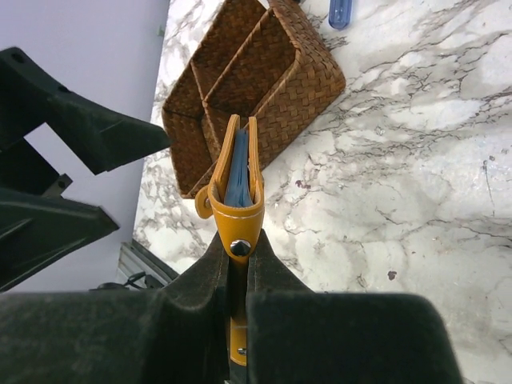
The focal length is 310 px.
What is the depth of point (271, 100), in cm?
32.8
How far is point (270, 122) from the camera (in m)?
0.36
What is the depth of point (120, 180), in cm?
79.9
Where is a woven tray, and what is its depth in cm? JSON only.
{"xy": [262, 64], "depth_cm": 40.2}
